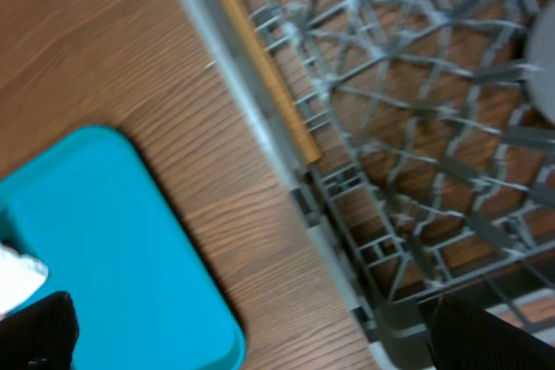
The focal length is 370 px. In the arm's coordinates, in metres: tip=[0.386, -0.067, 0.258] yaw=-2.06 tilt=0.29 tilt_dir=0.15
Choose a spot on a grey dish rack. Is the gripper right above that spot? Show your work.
Grey dish rack: pixel (446, 179)
Going straight down, the gripper lands at: (296, 180)
Error right in the picture: about 0.124 m
Error up in the picture: about -0.013 m
Picture right, in the arm's axes = (cos(yaw), sin(yaw)) = (cos(-2.06), sin(-2.06)) = (-0.470, -0.883)
Picture up, in the arm's axes = (-sin(yaw), cos(yaw)) = (0.883, -0.470)
Move = error right * picture right + error up * picture up = 0.124 * (-0.470, -0.883) + (-0.013) * (0.883, -0.470) = (-0.070, -0.103) m
New position = tip + move = (0.386, -0.067) + (-0.070, -0.103) = (0.316, -0.170) m
Length of the move = sqrt((-0.070)^2 + (-0.103)^2) = 0.125 m
Lined up (within 0.02 m)? 0.125 >= 0.02, so no
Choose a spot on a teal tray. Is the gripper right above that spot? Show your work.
Teal tray: pixel (84, 216)
Going straight down, the gripper lands at: (296, 180)
Error right in the picture: about -0.235 m
Error up in the picture: about -0.071 m
Picture right, in the arm's axes = (cos(yaw), sin(yaw)) = (cos(-2.06), sin(-2.06)) = (-0.470, -0.883)
Picture up, in the arm's axes = (-sin(yaw), cos(yaw)) = (0.883, -0.470)
Move = error right * picture right + error up * picture up = -0.235 * (-0.470, -0.883) + (-0.071) * (0.883, -0.470) = (0.048, 0.241) m
New position = tip + move = (0.386, -0.067) + (0.048, 0.241) = (0.434, 0.174) m
Length of the move = sqrt(0.048^2 + 0.241^2) = 0.246 m
Lined up (within 0.02 m)? 0.246 >= 0.02, so no
